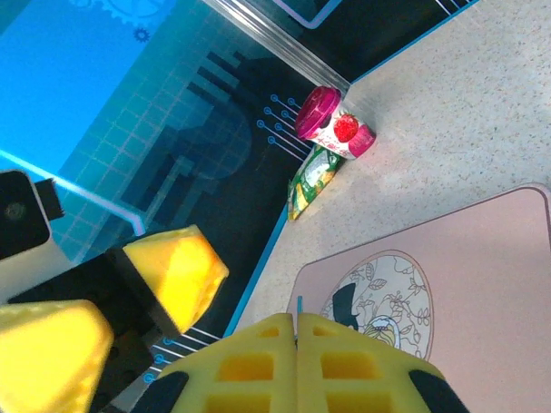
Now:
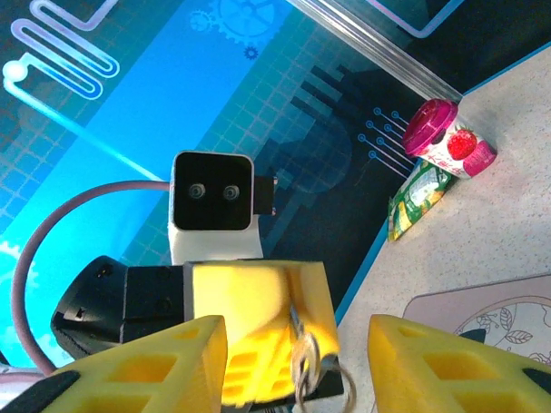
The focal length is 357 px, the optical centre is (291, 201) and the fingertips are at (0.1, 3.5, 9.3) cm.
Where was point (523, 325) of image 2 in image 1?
[380, 274]
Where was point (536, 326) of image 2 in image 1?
[389, 273]
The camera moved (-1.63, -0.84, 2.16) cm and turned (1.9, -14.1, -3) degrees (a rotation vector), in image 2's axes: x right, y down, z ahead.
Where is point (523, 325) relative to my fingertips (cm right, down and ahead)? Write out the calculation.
In image 1: (380, 274)
Lens distortion: small
With the camera's turn undone = (380, 274) rotated by (-1.9, 14.1, 3) degrees = (478, 302)
Parallax in x = 478 − 523 = -45 px
Pixels from centre = 478 − 291 = 187 px
Depth = (focal length × move right − pixels from centre × move ahead) ÷ parallax = (357 × (-1.63) − 187 × 2.16) ÷ (-45) = (-581.91 − 403.92) ÷ (-45) = -985.83 ÷ (-45) = 21.9 cm
Right of the camera ≈ 14.4 cm
Down from the camera ≈ 7.7 cm
Offset = (right, down, depth) − fingertips = (14.4, 7.7, 21.9) − (0.1, 3.5, 9.3) = (14.3, 4.2, 12.6) cm
Between the fingers? no
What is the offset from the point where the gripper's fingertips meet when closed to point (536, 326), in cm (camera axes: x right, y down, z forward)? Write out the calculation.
In image 1: (389, 273)
Lens distortion: too large to triangulate
Estimated depth ≈ 20.2 cm
Right of the camera ≈ 14.1 cm
Down from the camera ≈ 7.2 cm
Offset = (right, down, depth) − fingertips = (14.1, 7.2, 20.2) − (0.1, 3.5, 9.3) = (14.0, 3.7, 10.9) cm
Between the fingers? no
